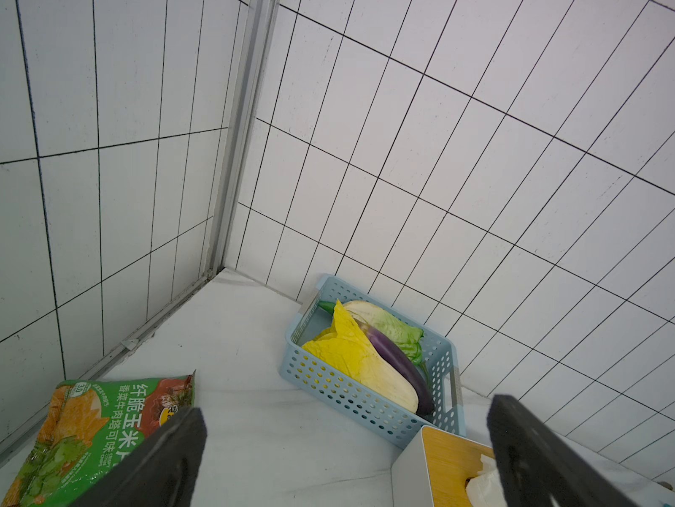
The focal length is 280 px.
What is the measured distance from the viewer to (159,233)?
1.395 ft

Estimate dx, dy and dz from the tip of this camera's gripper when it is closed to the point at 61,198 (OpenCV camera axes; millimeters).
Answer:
(-263, -100, 171)

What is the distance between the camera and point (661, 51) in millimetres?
385

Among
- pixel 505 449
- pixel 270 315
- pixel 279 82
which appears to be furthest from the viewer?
pixel 270 315

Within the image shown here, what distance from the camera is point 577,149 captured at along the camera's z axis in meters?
0.441

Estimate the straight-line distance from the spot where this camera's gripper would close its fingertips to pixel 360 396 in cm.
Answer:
35.6

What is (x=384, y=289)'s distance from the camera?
1.918 feet

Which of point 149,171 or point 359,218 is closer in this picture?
point 149,171

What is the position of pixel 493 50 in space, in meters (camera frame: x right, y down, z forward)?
(0.220, -0.270, 0.411)

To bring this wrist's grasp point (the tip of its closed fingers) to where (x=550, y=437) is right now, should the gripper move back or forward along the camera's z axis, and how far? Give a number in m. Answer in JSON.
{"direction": "back", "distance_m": 0.022}

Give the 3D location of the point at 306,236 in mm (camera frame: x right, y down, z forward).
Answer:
(-61, -31, 569)

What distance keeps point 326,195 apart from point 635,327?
60.0 cm

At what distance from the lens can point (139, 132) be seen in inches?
12.59

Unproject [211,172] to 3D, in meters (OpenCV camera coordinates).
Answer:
(-0.221, -0.132, 0.490)

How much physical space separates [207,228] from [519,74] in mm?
569

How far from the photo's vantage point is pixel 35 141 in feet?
0.746

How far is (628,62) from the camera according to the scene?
15.51 inches

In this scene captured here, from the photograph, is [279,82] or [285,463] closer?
[285,463]

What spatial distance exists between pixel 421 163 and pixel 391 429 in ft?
1.306

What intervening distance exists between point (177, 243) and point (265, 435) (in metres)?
0.320

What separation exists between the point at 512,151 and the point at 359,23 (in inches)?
11.69

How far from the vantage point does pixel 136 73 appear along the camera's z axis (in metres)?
0.286

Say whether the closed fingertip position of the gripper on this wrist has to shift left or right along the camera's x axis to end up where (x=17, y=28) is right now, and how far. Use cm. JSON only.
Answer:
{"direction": "left", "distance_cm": 21.9}

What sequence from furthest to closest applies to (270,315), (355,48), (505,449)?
(270,315), (355,48), (505,449)

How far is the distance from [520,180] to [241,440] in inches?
21.58

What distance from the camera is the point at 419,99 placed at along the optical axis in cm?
44.7
